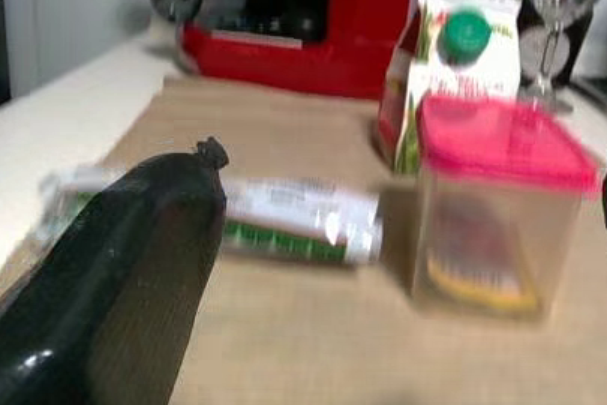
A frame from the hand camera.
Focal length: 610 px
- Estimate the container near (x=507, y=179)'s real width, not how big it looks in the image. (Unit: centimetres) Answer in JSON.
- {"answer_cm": 5.1}
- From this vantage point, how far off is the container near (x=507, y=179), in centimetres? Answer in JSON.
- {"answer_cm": 19.4}
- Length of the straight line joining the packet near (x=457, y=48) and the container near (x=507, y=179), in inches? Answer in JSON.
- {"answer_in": 5.7}
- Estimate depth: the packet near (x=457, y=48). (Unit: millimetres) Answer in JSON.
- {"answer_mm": 326}
